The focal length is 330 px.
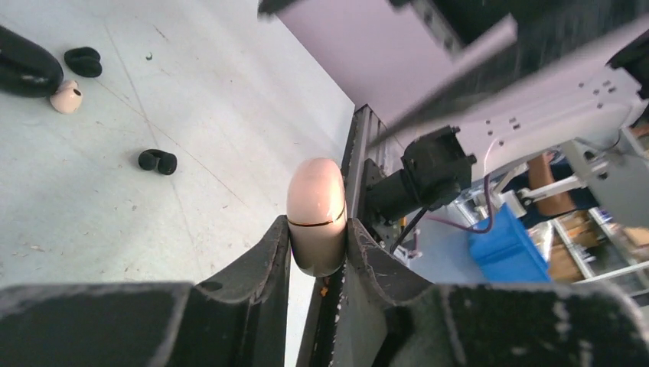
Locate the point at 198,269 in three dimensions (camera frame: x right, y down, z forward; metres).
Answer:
(-0.093, 0.062, 0.237)

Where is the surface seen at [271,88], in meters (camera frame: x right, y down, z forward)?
(-0.076, -0.132, 0.451)

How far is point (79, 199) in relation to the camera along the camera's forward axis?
7.88 inches

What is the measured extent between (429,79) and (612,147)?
19.89 inches

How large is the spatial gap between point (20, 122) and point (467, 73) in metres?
0.25

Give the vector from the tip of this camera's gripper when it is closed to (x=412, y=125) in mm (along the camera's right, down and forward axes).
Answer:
(44, -46, 9)

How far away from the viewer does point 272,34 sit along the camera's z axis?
54.5 centimetres

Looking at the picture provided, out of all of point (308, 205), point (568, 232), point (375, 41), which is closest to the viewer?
point (308, 205)

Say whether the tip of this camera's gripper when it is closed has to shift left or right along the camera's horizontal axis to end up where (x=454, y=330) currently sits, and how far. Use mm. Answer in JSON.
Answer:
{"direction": "right", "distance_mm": 16}

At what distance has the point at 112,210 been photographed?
0.693ft

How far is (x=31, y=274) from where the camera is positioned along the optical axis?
0.17 metres

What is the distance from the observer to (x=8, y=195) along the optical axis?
0.17m

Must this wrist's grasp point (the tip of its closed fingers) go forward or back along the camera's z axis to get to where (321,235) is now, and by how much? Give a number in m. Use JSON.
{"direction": "back", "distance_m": 0.028}

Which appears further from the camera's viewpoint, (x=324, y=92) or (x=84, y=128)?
(x=324, y=92)

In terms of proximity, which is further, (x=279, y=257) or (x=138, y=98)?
(x=138, y=98)

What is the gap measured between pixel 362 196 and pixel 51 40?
14.42 inches

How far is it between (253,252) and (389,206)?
376 mm

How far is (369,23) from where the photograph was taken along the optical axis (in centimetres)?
63.5

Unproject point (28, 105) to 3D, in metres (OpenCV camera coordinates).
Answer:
(-0.187, -0.049, 0.205)

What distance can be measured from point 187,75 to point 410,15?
1.510ft

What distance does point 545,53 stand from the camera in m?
0.14

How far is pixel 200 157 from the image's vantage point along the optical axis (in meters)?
0.29

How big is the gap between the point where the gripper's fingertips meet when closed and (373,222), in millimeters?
307

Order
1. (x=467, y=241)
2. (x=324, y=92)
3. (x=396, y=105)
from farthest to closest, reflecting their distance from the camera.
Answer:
(x=467, y=241) → (x=396, y=105) → (x=324, y=92)

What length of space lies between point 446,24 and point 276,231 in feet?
0.51

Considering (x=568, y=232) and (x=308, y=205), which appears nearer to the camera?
(x=308, y=205)

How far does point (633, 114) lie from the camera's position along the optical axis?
362mm
